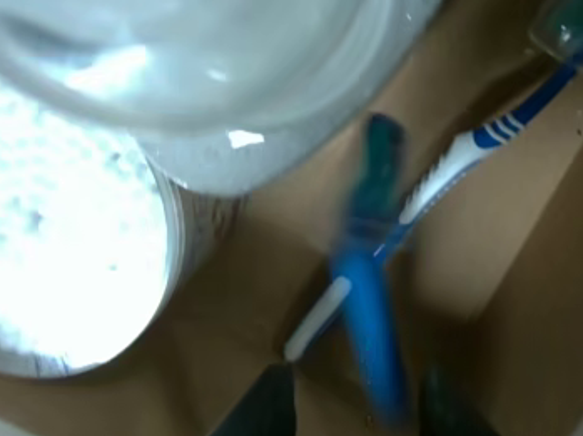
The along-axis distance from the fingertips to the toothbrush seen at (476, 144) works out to 4 inches.
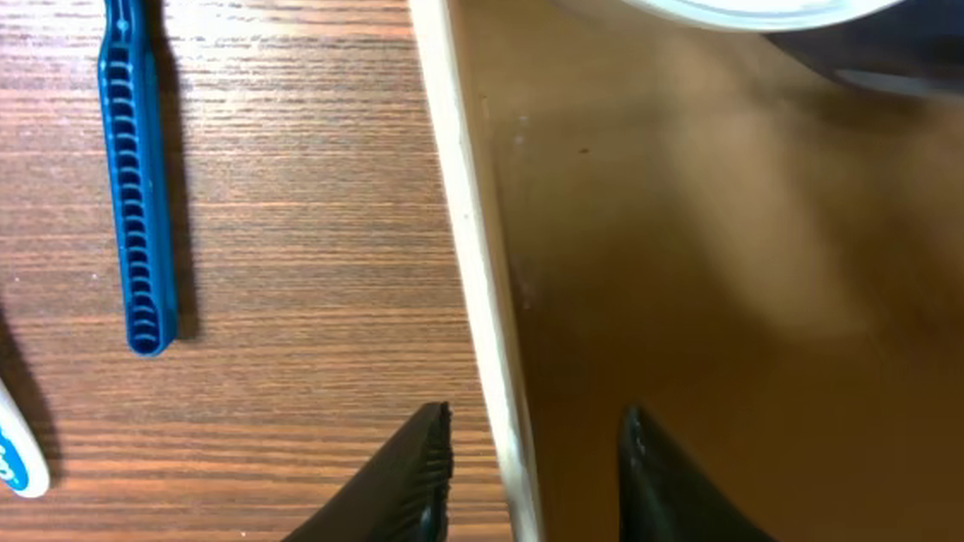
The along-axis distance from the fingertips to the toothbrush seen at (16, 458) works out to 2 inches.
